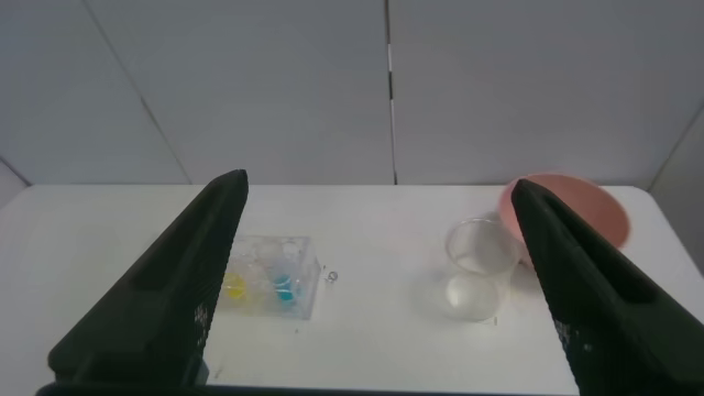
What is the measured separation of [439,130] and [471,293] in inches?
9.30

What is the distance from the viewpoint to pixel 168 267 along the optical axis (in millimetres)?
81

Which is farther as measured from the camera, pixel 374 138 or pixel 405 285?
pixel 374 138

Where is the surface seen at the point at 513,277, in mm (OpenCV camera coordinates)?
(216, 100, 470)

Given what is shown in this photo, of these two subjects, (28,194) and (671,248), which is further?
(28,194)

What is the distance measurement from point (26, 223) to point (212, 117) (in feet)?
1.46

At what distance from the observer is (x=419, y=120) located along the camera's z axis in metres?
0.53

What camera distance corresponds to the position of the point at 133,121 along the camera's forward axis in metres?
0.60

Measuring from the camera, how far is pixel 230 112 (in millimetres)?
559

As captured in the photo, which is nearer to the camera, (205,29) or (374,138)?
(205,29)

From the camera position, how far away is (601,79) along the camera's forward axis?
1.466ft

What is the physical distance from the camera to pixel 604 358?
7.6cm

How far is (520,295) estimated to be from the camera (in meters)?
0.45

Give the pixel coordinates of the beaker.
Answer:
[474, 270]

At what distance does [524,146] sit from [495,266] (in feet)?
0.65

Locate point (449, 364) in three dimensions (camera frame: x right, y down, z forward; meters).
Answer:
(0.114, 0.186, 0.407)

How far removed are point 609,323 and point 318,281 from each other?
45.0cm

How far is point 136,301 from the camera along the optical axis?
0.237 feet
